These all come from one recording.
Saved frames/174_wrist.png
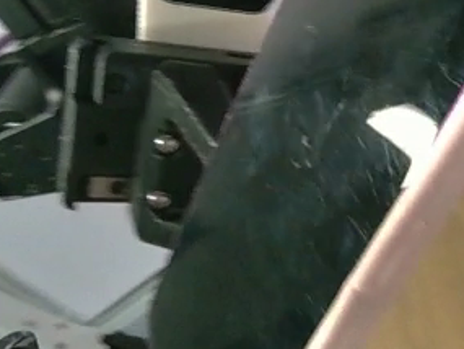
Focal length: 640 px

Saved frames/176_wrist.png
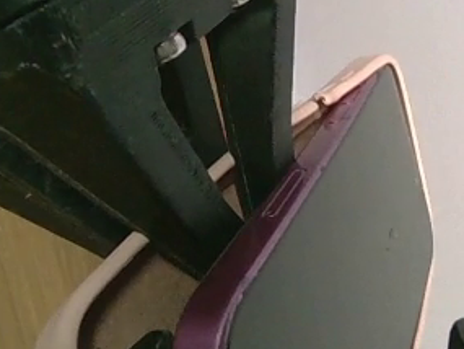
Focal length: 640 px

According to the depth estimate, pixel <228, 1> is 0.102m from the camera.
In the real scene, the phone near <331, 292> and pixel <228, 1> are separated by 0.055m, point to point.
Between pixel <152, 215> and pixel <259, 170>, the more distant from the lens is pixel <259, 170>.
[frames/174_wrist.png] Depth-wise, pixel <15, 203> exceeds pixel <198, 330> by 0.676m.
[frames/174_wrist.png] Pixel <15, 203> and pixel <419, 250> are 0.799m apart.
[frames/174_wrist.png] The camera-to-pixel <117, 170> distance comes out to 0.242m.
